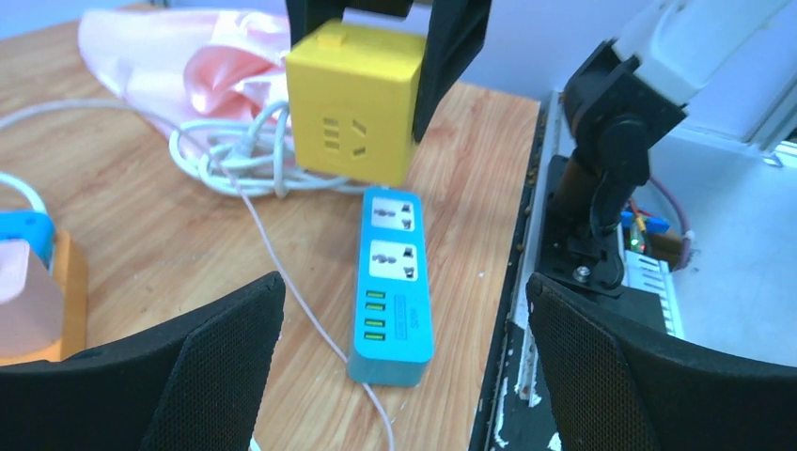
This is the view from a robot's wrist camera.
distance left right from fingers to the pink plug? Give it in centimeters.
18.4 cm left
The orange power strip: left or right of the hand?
left
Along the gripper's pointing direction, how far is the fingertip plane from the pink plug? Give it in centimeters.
1.7 cm
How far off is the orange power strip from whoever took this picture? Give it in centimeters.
25.8 cm
